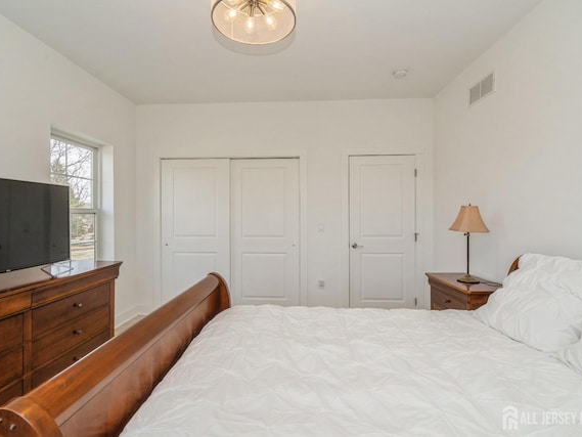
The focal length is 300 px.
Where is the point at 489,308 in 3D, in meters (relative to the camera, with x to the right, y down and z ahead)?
(1.06, 0.48, 1.63)

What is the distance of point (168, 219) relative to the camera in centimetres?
369

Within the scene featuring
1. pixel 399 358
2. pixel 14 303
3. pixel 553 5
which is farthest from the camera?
pixel 553 5

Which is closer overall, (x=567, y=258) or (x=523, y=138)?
(x=567, y=258)

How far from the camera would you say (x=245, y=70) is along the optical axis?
2.81 meters

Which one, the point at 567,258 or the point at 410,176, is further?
the point at 410,176

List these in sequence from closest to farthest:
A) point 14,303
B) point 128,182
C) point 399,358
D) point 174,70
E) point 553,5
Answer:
point 399,358, point 14,303, point 553,5, point 174,70, point 128,182

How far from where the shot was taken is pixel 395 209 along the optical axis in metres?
3.60

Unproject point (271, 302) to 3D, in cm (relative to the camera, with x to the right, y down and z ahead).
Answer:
(-24, 104, 370)

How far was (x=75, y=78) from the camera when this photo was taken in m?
2.66

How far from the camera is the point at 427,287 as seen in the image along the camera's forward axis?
11.6ft

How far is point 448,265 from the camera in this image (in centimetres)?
319

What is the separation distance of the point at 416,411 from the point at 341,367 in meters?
0.31

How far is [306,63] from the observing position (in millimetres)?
2697

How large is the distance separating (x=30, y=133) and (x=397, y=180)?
139 inches

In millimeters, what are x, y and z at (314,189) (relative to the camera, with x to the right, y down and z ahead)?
(282, -347, 3628)

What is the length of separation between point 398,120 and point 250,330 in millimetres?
3052

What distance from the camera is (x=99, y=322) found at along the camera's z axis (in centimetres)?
226

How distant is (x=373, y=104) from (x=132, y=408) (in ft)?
11.7

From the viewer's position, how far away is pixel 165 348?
49.9 inches

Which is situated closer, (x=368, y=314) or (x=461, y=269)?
(x=368, y=314)

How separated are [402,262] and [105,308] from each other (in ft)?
10.1

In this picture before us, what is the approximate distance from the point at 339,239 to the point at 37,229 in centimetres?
281
